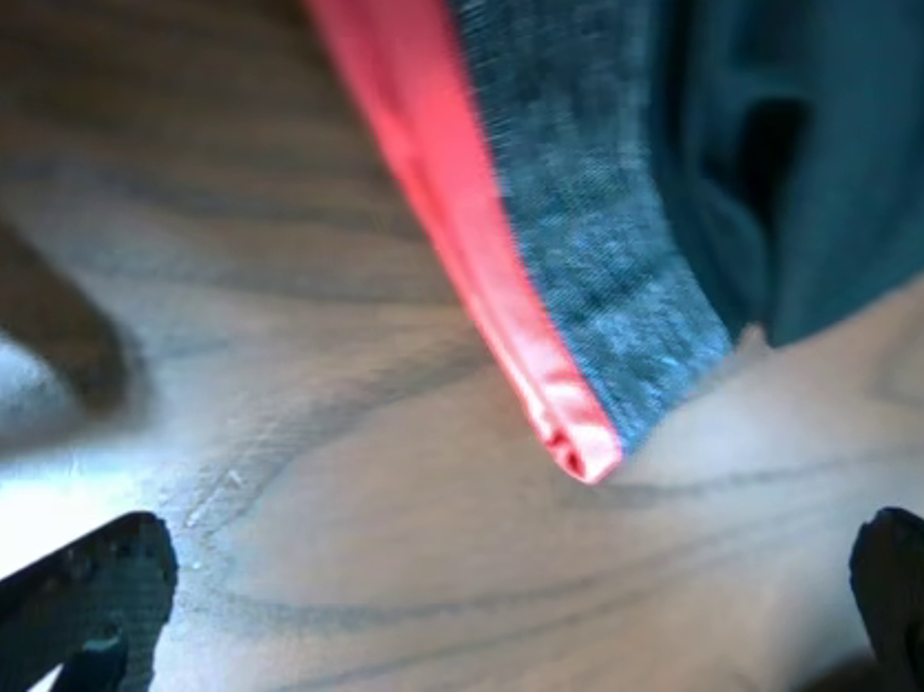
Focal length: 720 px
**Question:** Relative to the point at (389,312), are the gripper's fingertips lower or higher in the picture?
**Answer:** lower

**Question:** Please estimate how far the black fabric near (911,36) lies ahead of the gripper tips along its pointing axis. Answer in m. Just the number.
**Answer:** 0.110

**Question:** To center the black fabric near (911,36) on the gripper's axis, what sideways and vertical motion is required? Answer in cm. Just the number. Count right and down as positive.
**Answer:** [9.5, -5.3]

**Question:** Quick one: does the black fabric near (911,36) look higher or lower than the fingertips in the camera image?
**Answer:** higher

